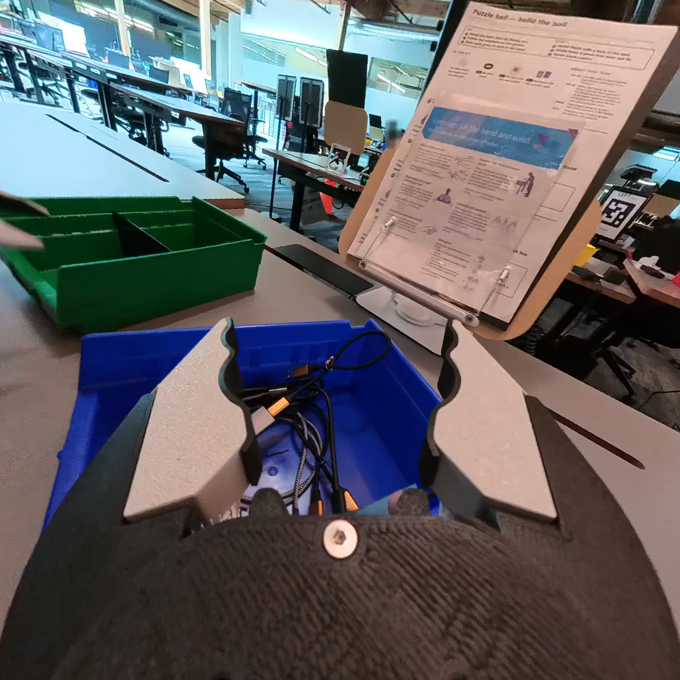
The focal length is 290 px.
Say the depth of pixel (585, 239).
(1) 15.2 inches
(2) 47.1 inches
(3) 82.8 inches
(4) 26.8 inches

(1)

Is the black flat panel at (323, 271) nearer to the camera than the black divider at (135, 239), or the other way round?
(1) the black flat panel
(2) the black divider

(2)

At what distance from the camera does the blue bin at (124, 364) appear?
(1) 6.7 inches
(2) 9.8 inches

(2)

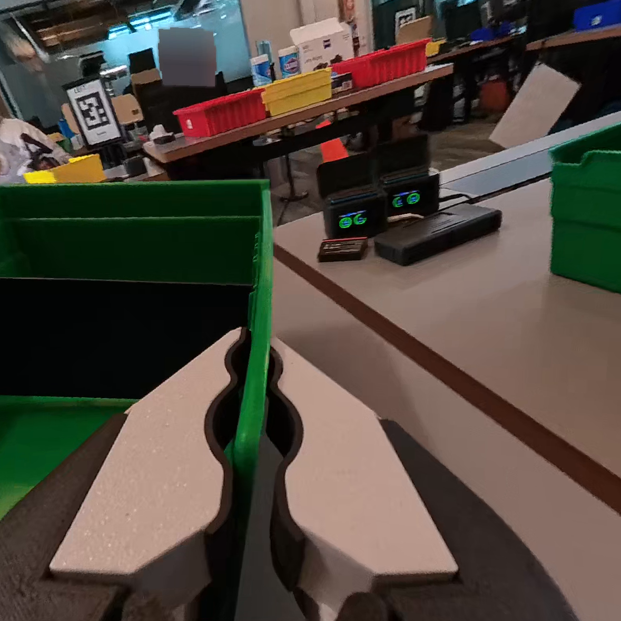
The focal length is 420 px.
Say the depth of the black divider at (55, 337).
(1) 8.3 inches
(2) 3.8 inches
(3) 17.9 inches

(1)

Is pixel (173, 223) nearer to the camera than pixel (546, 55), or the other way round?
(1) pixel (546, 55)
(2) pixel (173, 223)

(2)

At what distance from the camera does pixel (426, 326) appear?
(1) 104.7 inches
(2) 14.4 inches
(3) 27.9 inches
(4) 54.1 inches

(2)

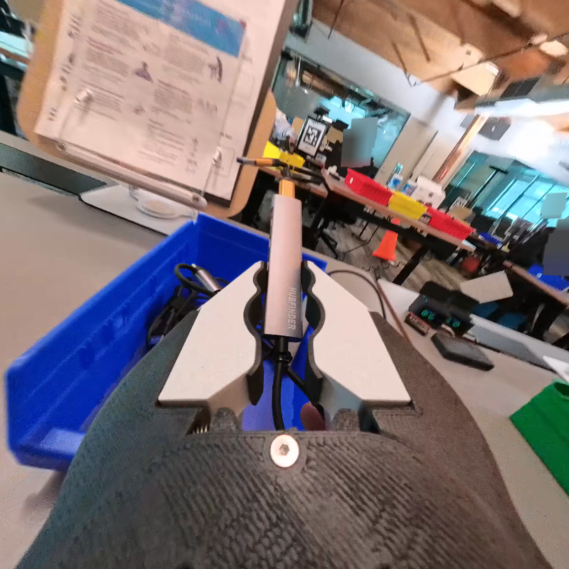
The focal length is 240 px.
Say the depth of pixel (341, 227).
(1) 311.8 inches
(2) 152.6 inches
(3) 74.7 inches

(2)

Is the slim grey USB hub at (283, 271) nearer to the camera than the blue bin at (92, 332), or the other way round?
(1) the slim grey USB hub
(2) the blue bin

(1)

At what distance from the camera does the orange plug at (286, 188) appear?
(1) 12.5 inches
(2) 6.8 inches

(2)

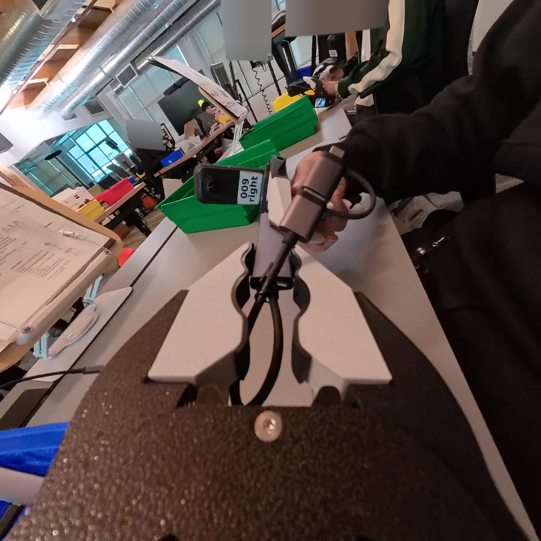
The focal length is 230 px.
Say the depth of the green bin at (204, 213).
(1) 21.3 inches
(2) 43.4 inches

(1)

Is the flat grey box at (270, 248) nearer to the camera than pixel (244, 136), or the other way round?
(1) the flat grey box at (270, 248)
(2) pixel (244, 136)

(1)

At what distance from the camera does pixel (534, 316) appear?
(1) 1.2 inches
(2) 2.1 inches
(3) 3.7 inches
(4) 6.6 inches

(4)

